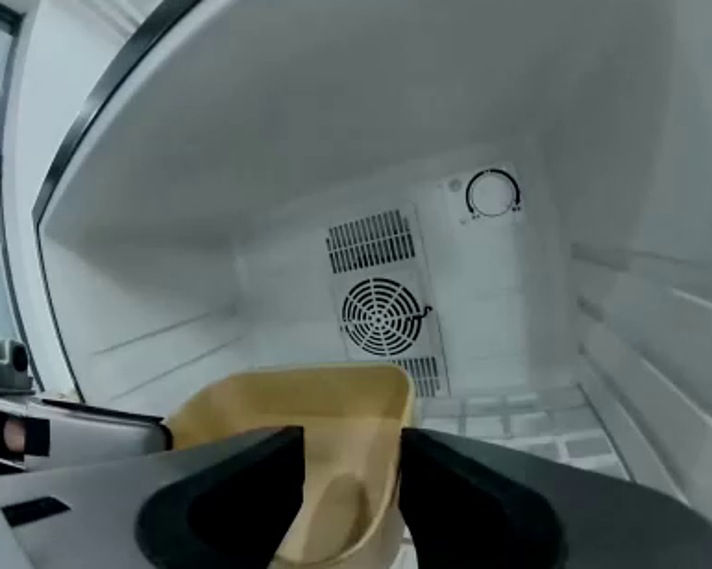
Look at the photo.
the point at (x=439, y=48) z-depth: 9.4 centimeters
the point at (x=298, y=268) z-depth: 30.6 centimeters
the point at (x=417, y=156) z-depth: 22.6 centimeters
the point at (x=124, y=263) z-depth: 20.9 centimeters
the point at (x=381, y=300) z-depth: 26.3 centimeters
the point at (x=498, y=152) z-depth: 20.9 centimeters
